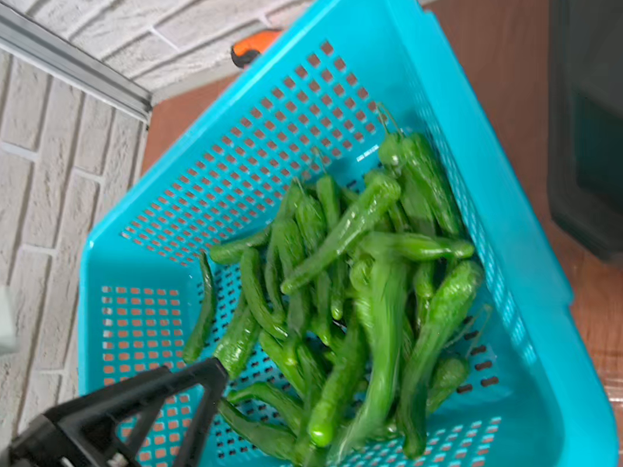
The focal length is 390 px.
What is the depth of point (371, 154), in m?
0.313
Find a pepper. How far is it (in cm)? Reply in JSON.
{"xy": [451, 303], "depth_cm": 21.9}
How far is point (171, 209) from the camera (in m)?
0.356
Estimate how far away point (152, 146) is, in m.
0.560
